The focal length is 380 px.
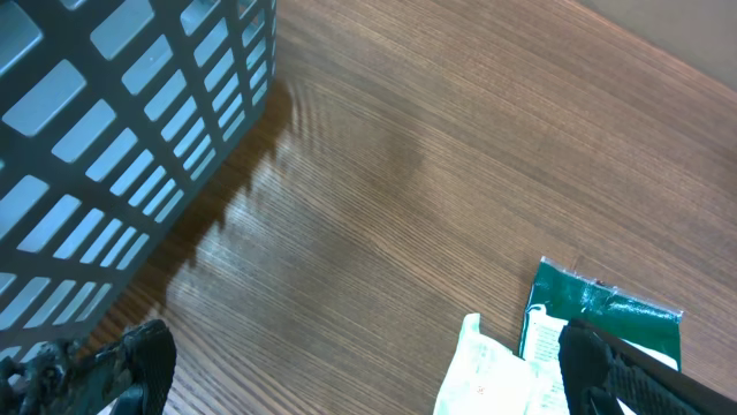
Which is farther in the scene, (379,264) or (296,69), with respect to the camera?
(296,69)

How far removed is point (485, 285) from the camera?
1.028 feet

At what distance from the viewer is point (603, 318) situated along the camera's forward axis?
31.3 centimetres

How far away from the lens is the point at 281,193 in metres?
0.32

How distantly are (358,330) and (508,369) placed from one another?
0.12m

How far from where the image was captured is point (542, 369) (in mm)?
296

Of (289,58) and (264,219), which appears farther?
(289,58)

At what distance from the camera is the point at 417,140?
348 millimetres

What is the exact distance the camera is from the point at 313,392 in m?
0.27

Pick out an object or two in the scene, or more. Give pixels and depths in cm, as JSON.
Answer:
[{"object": "pale packet", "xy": [495, 371], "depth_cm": 29.3}]

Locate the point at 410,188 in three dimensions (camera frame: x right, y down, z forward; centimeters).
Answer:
(3.5, -1.8, 33.2)

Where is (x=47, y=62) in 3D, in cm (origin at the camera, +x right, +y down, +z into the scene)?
(-10.0, -4.5, 11.5)

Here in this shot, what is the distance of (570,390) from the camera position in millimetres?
87

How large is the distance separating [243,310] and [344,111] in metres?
0.19

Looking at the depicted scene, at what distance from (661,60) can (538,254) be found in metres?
0.29

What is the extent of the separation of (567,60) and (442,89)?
151 mm

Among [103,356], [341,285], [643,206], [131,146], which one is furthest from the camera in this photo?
[643,206]

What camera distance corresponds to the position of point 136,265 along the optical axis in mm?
259
